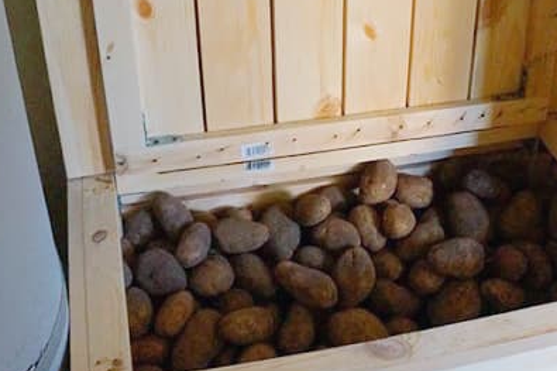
camera range to the pile of potato seen at x=351, y=260 - 1.93 meters
camera range to the point at x=65, y=110 - 1.86 meters
the potato seen at x=306, y=285 distance from viewpoint - 1.89 meters
depth separation the point at x=3, y=162 to the point at x=549, y=208 - 0.45 meters
